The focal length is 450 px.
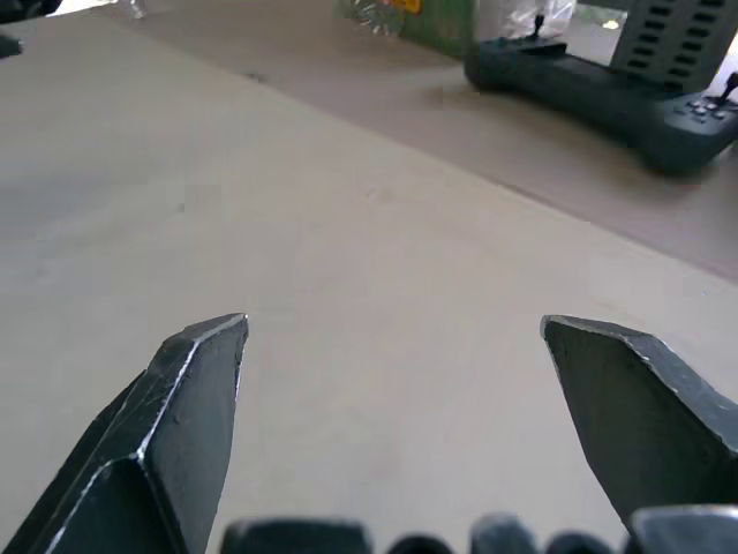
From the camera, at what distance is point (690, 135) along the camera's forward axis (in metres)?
0.286

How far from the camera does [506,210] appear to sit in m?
0.264

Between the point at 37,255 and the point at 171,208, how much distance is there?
2.73 inches

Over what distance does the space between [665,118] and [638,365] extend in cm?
30.0

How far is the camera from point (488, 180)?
0.288 meters

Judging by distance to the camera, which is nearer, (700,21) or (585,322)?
(585,322)

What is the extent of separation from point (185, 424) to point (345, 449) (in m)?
0.097

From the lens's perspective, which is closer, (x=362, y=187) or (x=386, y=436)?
(x=386, y=436)

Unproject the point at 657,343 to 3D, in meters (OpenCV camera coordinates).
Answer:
(0.047, 0.011, 0.073)

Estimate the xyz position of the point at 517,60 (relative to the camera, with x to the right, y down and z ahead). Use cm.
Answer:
(12.1, -17.5, 36.8)

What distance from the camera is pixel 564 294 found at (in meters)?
0.213

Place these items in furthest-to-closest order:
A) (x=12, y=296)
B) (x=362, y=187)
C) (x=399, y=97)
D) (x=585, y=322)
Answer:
(x=399, y=97)
(x=362, y=187)
(x=12, y=296)
(x=585, y=322)

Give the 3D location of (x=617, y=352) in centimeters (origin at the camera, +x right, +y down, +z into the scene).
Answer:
(4.2, 1.3, 7.6)

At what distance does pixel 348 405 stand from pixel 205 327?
0.092 metres

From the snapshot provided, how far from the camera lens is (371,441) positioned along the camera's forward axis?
15.8 cm

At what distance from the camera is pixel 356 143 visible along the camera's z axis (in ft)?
1.044

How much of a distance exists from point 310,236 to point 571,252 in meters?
0.138

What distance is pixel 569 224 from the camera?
0.254 m

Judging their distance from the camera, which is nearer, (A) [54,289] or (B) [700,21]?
(A) [54,289]

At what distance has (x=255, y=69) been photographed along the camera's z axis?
41.7cm

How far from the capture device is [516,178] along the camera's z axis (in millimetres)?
292

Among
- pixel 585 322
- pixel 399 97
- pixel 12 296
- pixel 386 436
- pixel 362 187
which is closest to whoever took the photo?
pixel 585 322

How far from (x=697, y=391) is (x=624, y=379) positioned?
1.2 cm
